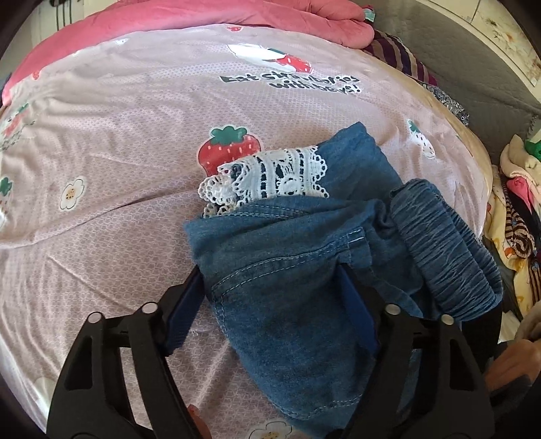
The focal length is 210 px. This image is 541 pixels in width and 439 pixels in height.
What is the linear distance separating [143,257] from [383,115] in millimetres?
360

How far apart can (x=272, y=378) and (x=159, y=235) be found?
0.348ft

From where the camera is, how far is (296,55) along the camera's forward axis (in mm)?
330

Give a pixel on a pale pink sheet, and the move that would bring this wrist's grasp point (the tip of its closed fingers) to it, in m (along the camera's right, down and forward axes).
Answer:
(112,142), offset (-0.153, -0.106, 0.020)

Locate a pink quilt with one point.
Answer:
(270, 17)

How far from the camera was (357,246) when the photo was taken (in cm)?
10.8

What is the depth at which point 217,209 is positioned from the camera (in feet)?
0.37

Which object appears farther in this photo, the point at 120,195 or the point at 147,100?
the point at 147,100

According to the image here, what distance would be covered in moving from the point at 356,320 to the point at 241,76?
0.30 meters

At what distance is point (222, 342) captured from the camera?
0.10 m

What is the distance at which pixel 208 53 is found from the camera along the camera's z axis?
267 mm

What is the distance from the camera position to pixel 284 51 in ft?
1.07

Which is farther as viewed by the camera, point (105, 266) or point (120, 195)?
point (120, 195)

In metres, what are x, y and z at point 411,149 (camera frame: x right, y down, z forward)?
(0.200, -0.093, 0.234)

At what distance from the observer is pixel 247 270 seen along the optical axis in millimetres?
92

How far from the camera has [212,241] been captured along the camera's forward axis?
102 mm

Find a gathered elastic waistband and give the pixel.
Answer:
[446, 243]

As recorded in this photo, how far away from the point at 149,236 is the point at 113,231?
30 millimetres

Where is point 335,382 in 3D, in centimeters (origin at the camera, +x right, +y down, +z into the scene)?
(3.2, 8.1, 7.3)

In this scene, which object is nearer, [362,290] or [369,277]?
[362,290]
